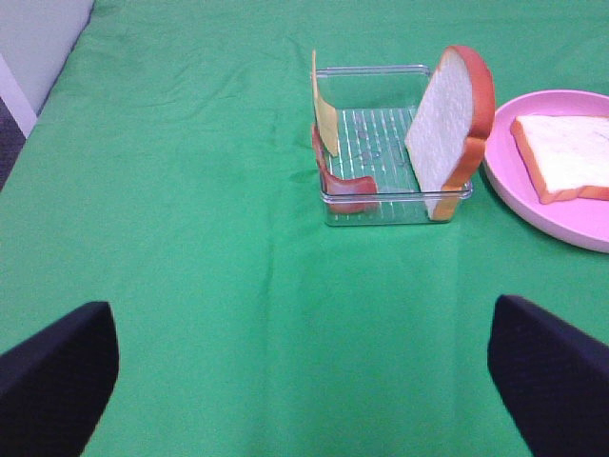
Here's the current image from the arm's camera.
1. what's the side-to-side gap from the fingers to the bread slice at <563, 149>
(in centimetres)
My estimate is 26.3 centimetres to the right.
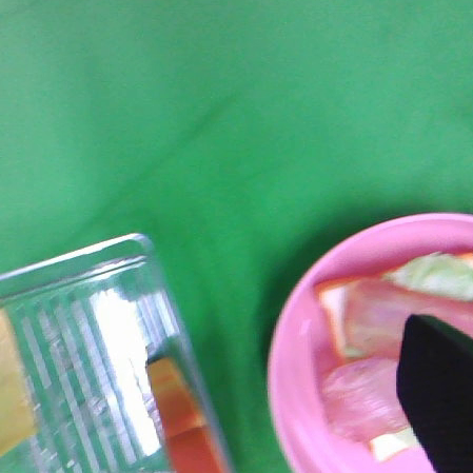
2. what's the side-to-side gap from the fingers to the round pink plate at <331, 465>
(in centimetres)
My estimate is 8.7 centimetres to the right.
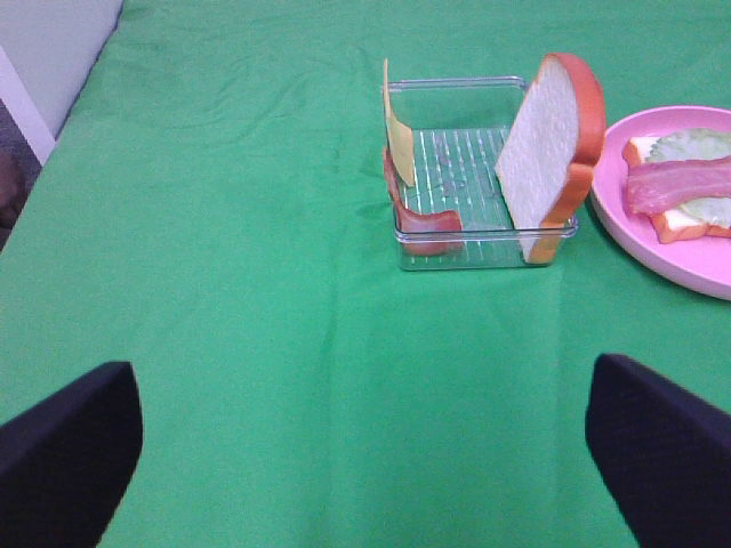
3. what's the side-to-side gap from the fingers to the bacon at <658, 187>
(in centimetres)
My estimate is 24.2 centimetres to the right.
